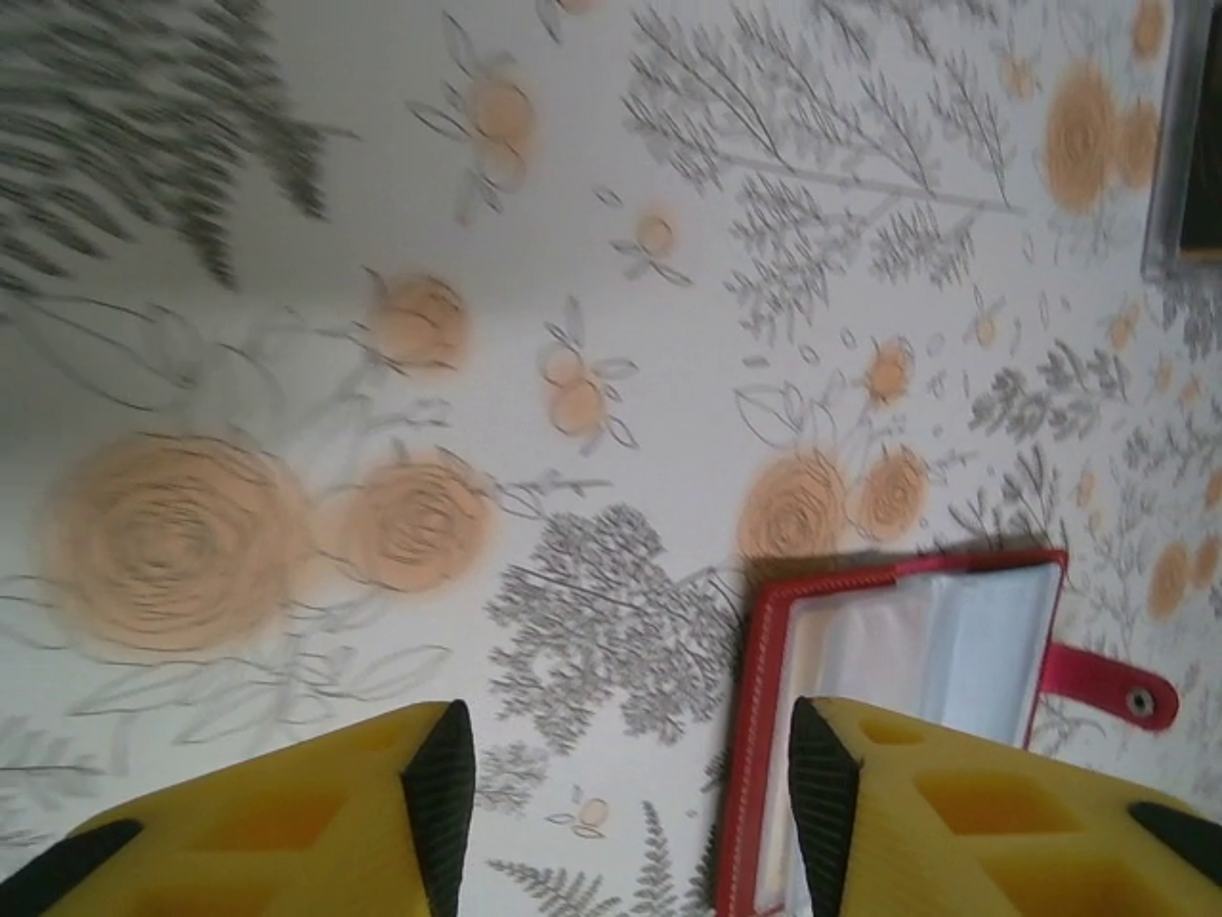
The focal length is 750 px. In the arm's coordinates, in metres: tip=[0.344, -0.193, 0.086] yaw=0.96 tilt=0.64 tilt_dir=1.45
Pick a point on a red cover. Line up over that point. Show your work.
Red cover: at (1127, 692)
Going straight down, the gripper lands at: (436, 582)
Offset right in the picture ≈ 0.244 m
Offset up in the picture ≈ -0.083 m
Picture right, in the arm's axes = (cos(yaw), sin(yaw)) = (cos(0.96), sin(0.96)) = (0.574, 0.819)
Picture up, in the arm's axes = (-sin(yaw), cos(yaw)) = (-0.819, 0.574)
Move = offset right × picture right + offset up × picture up = 0.244 × (0.574, 0.819) + (-0.083) × (-0.819, 0.574) = (0.208, 0.152) m
Goal = tip + move = (0.344, -0.193) + (0.208, 0.152) = (0.552, -0.041) m
Length of the move = √(0.208² + 0.152²) = 0.258 m
Lined up to begin with (within 0.02 m)? 0.258 ≥ 0.02, so no
